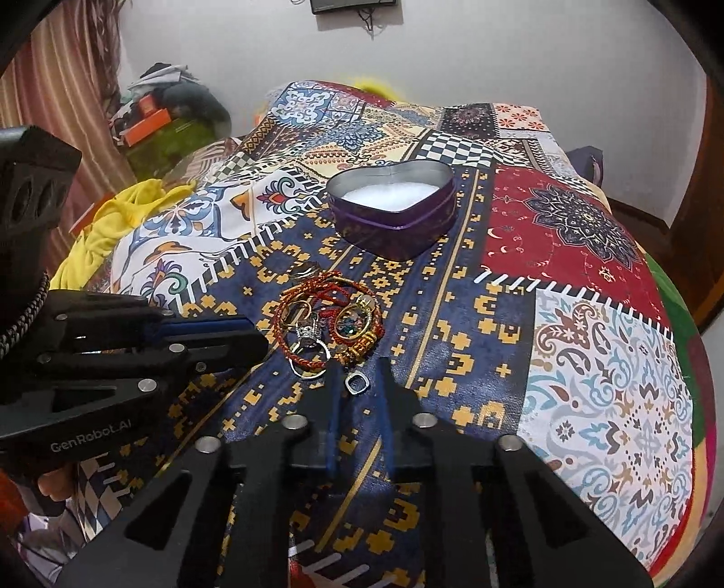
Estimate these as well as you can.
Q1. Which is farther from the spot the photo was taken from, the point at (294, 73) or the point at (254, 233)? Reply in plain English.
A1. The point at (294, 73), I'd say.

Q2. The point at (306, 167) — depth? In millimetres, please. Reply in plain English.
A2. It's about 270 millimetres away.

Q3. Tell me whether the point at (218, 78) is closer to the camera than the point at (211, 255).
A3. Nope.

